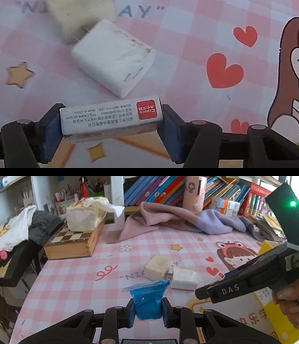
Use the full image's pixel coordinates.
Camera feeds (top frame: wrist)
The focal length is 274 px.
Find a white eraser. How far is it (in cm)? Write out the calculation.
Location: (111, 119)
Edges: (109, 101), (114, 138)
Size in pixels = √((114 - 109)² + (138 - 101)²) = 37 px
Real size ≈ 1.8 cm
Distance from the camera = focal length × real size / size in pixels = 274 × 1.8 / 37 = 13.3 cm
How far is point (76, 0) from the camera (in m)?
0.236
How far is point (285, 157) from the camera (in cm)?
6.7
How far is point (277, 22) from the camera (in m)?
0.238
